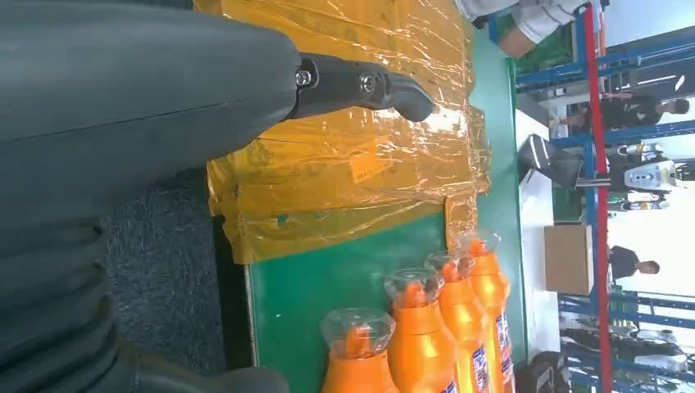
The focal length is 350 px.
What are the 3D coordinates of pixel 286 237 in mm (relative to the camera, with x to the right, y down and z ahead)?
(-52, 31, 276)

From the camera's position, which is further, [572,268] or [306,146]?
[572,268]

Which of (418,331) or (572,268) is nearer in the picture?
(418,331)

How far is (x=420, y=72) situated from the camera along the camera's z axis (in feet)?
1.483

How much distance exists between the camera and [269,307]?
0.264 m

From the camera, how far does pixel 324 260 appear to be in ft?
1.021

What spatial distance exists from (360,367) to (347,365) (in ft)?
0.035

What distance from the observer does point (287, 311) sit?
276 mm

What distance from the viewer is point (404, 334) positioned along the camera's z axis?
13.73 inches

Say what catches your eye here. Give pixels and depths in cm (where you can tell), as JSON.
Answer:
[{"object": "sheet", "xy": [352, 172]}, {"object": "bottle caps", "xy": [414, 290], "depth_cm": 35.0}]

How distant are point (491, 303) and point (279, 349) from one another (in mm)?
304

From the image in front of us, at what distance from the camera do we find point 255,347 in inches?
10.00

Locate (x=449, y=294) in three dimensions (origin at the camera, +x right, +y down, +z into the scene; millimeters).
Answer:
(116, 114, 415)

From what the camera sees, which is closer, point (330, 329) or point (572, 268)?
point (330, 329)

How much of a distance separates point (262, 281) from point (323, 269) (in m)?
0.064

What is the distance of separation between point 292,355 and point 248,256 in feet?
0.304

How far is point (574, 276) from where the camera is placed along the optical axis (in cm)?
107.4

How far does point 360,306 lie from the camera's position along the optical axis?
346 millimetres
